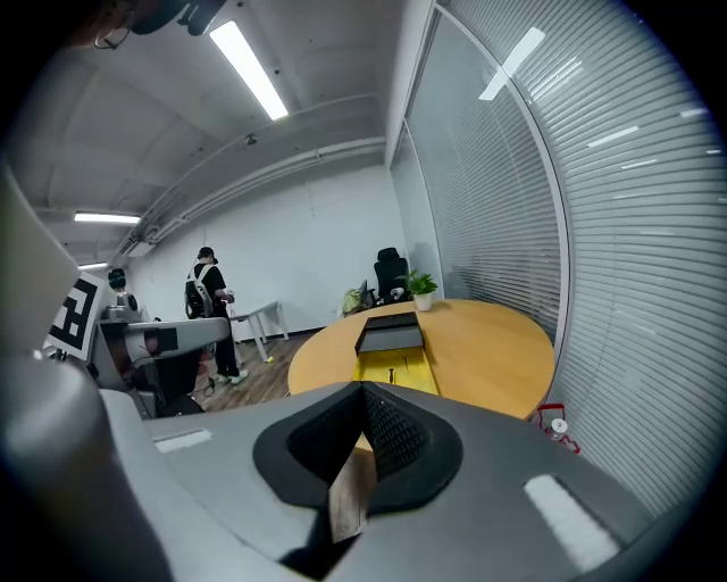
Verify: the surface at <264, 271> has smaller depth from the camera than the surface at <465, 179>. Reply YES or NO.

NO

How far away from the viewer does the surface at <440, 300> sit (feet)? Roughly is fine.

3

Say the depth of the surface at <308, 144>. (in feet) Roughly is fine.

7

